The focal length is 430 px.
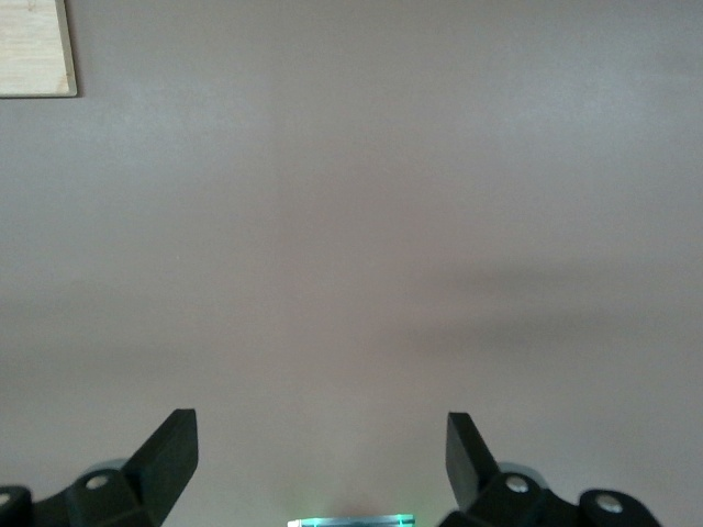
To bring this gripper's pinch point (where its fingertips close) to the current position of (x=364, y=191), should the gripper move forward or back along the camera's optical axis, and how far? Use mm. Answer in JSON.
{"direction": "forward", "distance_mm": 391}

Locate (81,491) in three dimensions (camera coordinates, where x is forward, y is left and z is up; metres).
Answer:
(0.102, 0.066, -0.055)

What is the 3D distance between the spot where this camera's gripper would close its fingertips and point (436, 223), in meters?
0.437

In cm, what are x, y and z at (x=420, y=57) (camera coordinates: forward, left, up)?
(52.2, -8.1, 25.6)

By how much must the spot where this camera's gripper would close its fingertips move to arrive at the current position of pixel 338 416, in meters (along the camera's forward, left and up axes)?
(0.460, 0.012, -0.163)

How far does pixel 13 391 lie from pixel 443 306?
62.0 cm

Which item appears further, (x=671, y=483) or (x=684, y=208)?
(x=671, y=483)

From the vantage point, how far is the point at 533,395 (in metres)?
0.627

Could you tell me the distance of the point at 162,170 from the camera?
541 mm

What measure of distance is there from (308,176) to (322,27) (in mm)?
178

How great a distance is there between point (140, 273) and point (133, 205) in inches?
3.59

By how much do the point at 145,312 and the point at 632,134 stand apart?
69.2cm

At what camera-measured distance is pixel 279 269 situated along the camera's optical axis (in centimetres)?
57.4

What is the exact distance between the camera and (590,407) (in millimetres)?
634

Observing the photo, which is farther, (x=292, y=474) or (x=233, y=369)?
(x=292, y=474)

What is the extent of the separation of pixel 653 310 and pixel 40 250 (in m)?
0.850

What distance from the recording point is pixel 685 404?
2.093 feet

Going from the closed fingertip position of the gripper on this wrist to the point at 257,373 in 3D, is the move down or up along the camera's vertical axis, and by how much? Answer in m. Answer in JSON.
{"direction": "down", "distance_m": 0.095}

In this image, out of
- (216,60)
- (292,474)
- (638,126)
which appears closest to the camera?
(216,60)

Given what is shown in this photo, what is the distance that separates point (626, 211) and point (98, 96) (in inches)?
27.57

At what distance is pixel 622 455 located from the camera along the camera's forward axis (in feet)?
2.144

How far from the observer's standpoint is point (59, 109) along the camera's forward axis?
1.707 ft

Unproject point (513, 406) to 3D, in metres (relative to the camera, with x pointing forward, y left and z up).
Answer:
(0.630, -0.237, -0.211)

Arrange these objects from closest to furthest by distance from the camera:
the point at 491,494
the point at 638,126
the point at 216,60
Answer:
the point at 491,494 < the point at 216,60 < the point at 638,126

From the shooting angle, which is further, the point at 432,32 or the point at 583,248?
the point at 583,248

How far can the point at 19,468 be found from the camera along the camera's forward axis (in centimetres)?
62.5

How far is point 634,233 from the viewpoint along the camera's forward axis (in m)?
0.579
